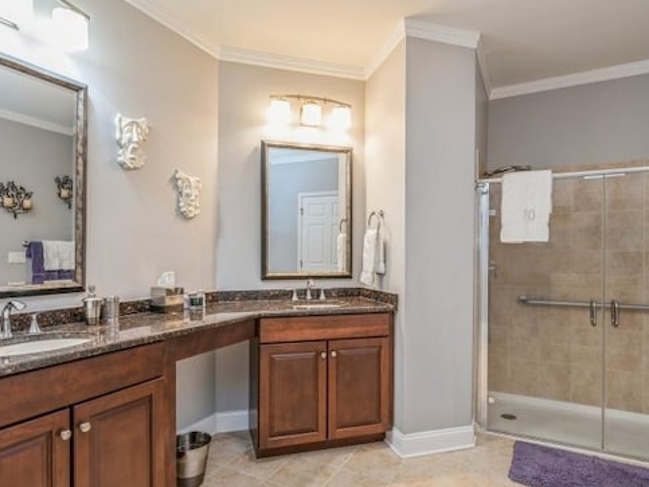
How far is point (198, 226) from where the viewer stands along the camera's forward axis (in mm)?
2652

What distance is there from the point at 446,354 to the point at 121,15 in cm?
271

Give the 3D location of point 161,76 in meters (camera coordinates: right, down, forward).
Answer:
(-0.97, -0.99, 2.44)

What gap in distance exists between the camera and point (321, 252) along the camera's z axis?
9.66ft

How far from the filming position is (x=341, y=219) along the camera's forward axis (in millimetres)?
2967

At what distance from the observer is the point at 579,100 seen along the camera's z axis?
3.20 m

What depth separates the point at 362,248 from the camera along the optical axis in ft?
9.81

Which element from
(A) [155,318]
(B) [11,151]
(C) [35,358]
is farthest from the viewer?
(A) [155,318]

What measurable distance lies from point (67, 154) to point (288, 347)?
4.96 feet

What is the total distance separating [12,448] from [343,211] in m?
2.24

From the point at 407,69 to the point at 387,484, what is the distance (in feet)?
7.78

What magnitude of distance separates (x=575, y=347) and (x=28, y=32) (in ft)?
12.9

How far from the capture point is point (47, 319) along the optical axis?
1808mm

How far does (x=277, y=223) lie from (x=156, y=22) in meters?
1.41

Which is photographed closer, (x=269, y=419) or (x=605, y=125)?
(x=269, y=419)

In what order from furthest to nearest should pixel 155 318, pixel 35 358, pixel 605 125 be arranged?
pixel 605 125 > pixel 155 318 > pixel 35 358

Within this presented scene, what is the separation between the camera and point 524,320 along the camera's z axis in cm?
332

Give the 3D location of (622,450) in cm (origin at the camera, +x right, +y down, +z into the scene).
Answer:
(187, 129, 251)

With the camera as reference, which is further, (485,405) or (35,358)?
(485,405)

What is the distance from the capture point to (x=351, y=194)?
2.99 m

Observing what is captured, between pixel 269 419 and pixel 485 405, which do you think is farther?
pixel 485 405

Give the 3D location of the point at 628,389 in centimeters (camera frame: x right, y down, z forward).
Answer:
(227, 109, 301)

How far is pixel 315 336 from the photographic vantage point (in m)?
2.39
